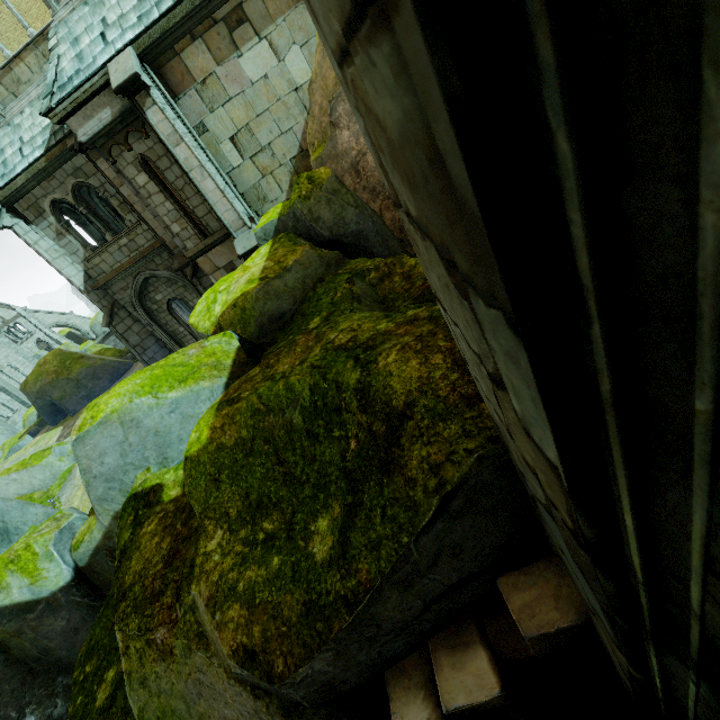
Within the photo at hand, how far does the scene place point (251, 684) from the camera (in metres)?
2.23

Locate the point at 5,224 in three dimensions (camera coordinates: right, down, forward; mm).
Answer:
(-11462, -4378, 11625)

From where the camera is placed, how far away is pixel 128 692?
260 cm

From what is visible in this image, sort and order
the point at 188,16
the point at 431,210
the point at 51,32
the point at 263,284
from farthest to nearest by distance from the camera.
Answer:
1. the point at 51,32
2. the point at 188,16
3. the point at 263,284
4. the point at 431,210

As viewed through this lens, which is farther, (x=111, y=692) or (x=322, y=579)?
(x=111, y=692)

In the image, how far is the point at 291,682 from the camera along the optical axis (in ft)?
6.53

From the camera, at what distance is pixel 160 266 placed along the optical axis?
1330 cm

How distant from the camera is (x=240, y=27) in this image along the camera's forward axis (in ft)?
27.5

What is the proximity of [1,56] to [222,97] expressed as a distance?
10.5 meters

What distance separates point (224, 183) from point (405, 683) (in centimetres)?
1089

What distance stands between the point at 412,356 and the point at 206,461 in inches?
76.2

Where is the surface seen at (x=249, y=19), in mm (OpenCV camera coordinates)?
(-2564, -7873, 8328)

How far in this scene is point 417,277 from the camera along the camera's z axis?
15.4ft

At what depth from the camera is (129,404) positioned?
389 cm

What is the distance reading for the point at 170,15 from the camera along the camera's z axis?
7926mm

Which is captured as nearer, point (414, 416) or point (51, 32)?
point (414, 416)

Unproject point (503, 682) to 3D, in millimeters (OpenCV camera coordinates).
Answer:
(764, 1717, 1918)

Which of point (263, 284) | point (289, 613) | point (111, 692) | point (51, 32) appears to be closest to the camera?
point (289, 613)

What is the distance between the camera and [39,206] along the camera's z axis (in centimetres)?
1185

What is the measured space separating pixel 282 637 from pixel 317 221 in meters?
6.29

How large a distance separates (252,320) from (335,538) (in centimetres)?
374

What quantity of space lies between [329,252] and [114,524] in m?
4.77

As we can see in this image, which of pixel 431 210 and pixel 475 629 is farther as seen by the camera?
pixel 475 629
